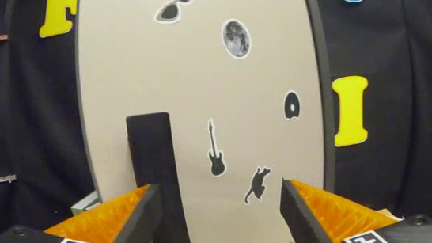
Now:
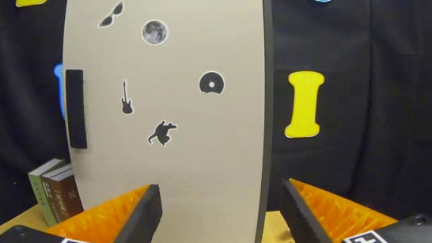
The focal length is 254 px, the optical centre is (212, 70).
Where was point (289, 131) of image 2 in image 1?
[338, 140]
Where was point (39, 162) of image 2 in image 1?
[81, 195]
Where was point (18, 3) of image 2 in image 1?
[42, 33]
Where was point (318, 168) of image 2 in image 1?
[367, 174]
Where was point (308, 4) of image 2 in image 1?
[341, 6]
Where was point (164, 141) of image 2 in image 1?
[224, 171]
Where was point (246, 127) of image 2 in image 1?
[310, 147]
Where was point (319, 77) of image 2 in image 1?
[362, 81]
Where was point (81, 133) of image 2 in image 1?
moved
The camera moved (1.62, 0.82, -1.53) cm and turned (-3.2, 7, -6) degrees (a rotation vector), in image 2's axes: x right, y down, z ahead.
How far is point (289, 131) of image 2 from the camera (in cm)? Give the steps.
Match in image 1: (338, 140)
Lens distortion: too large to triangulate
Depth ≈ 43.3 cm
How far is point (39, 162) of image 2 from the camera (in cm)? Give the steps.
Match in image 1: (81, 195)
Lens distortion: too large to triangulate
Depth ≈ 39.1 cm
